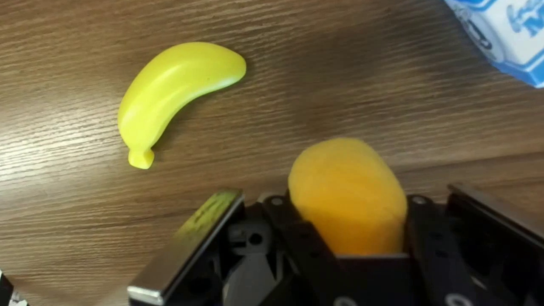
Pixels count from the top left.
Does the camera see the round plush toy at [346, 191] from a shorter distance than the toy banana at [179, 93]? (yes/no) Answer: yes
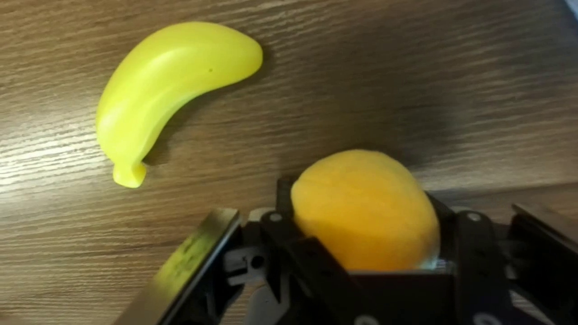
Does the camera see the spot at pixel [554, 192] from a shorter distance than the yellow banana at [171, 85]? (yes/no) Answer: no
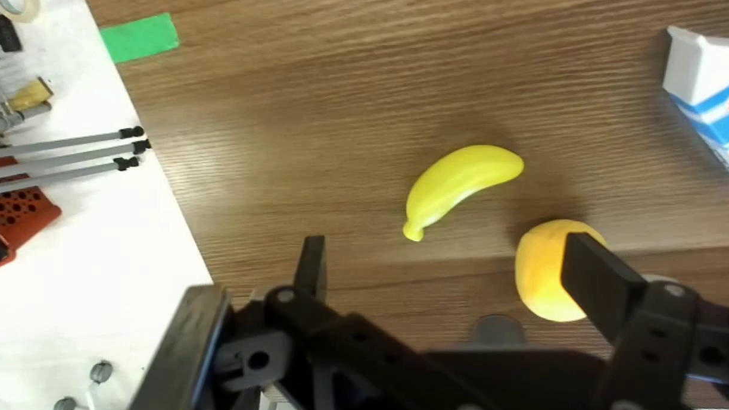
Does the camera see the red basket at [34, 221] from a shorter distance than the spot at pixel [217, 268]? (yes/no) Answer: no
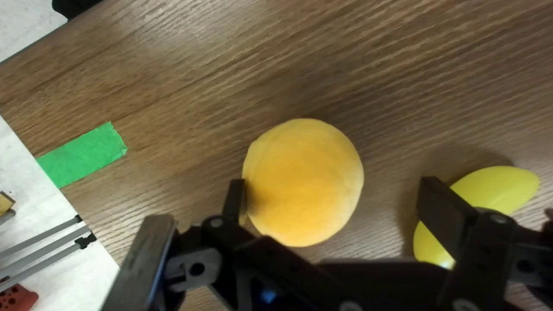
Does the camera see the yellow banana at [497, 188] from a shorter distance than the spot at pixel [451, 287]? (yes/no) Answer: no
